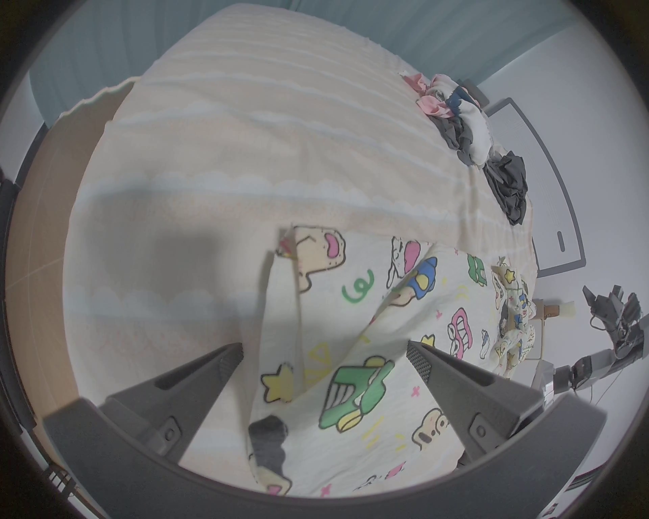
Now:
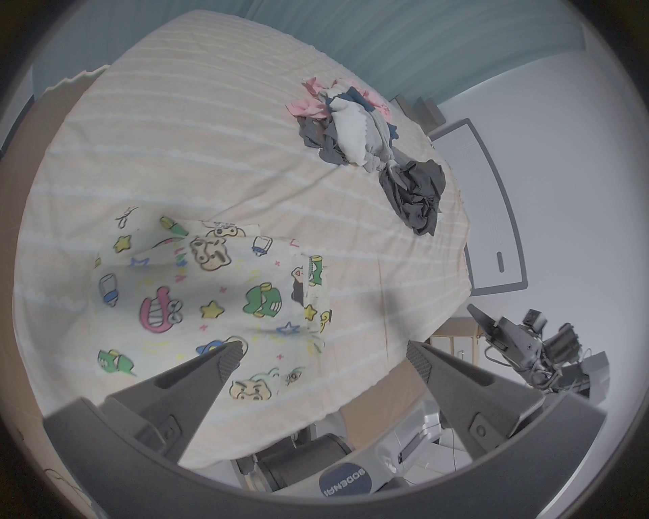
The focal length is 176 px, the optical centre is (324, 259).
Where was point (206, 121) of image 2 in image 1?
[385, 114]
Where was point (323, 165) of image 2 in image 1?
[464, 167]
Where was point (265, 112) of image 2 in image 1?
[411, 109]
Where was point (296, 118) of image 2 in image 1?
[428, 117]
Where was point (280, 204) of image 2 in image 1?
[473, 212]
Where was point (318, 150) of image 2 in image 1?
[456, 151]
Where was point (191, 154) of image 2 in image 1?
[402, 152]
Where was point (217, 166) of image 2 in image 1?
[428, 171]
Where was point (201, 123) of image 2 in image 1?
[383, 115]
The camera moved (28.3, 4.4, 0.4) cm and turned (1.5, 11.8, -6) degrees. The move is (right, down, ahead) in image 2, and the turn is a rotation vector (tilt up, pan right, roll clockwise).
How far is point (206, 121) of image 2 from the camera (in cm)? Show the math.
Same point in image 1: (385, 114)
Lens distortion: too large to triangulate
Depth: about 22.8 cm
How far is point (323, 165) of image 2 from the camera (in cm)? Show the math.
Same point in image 1: (464, 167)
Lens distortion: too large to triangulate
Depth: about 37.9 cm
